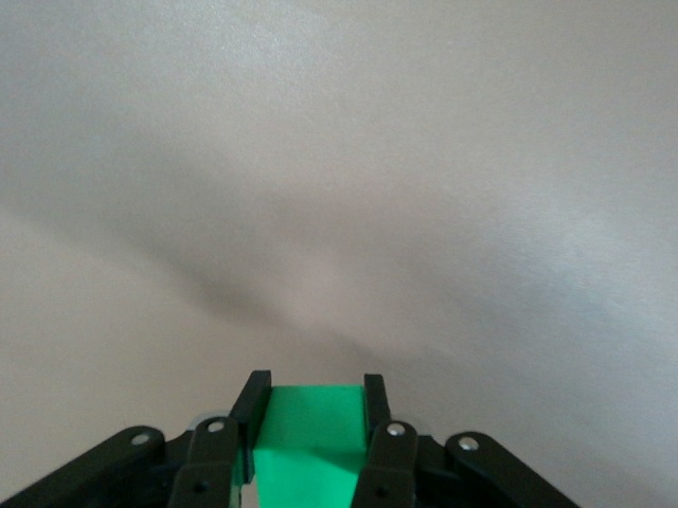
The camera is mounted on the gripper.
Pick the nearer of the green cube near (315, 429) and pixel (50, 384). the green cube near (315, 429)
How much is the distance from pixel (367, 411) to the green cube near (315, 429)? roughly 1.8 centimetres
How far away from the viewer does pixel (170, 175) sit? roughly 21.9 centimetres
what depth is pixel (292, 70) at roughly 19.9 centimetres
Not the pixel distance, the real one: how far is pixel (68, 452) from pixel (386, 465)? roughly 25.6 centimetres
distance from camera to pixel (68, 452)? roughly 25.7 centimetres
